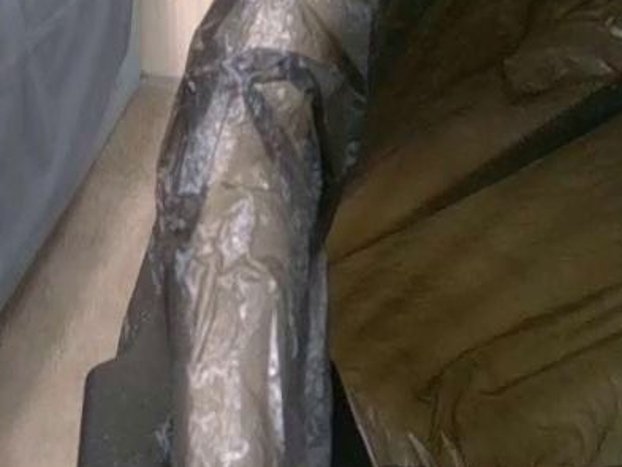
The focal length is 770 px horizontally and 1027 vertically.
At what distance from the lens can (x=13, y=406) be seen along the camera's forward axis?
0.717 m

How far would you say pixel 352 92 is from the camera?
0.440 feet

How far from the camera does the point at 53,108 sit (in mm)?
733

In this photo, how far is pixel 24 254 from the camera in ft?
2.311

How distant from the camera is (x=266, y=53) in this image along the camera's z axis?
0.127m

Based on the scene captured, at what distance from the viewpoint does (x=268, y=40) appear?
0.419ft

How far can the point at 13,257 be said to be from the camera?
678 millimetres
